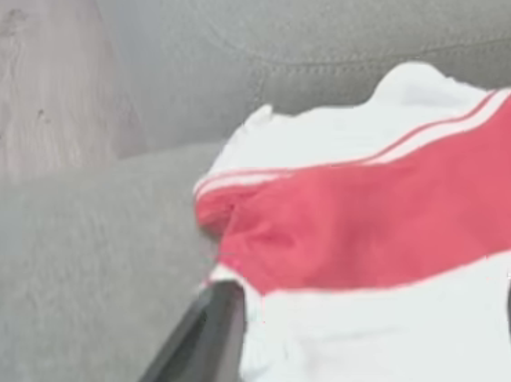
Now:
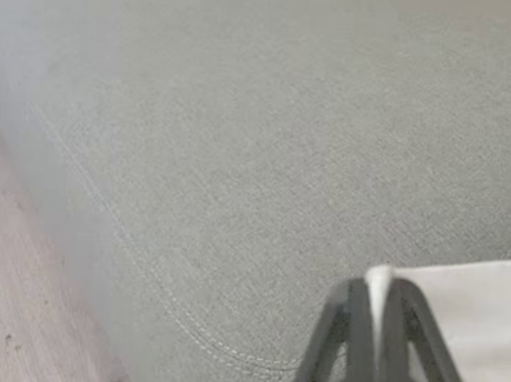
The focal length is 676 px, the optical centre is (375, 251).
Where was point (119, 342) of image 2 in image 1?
[144, 62]
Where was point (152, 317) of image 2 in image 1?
[179, 20]
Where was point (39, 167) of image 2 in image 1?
out of view
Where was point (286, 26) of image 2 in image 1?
out of view
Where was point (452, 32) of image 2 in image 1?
out of view
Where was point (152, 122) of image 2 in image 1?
out of view
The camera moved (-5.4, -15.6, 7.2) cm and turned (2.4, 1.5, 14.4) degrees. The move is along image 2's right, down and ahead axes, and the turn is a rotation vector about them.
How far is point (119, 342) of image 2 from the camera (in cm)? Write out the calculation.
In image 1: (144, 62)
Lens distortion: small
Corrected for the turn = (144, 62) rotated by (-2.4, -1.5, -14.4) degrees = (90, 156)
Parallax in y = 156 - 342 = -186 px
Pixels from centre = 156 - 251 = -95 px
Depth = (focal length × move down - pixels from centre × move ahead) / parallax = (676 × (-15.6) - (-95) × 7.2) / (-186) = (-10545.6 - (-684)) / (-186) = -9861.6 / (-186) = 53.0 cm
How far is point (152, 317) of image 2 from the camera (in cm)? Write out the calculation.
In image 1: (179, 20)
Lens distortion: small
Corrected for the turn = (179, 20) rotated by (-2.4, -1.5, -14.4) degrees = (114, 107)
Parallax in y = 107 - 317 = -210 px
Pixels from centre = 107 - 251 = -144 px
Depth = (focal length × move down - pixels from centre × move ahead) / parallax = (676 × (-15.6) - (-144) × 7.2) / (-210) = (-10545.6 - (-1036.8)) / (-210) = -9508.8 / (-210) = 45.3 cm
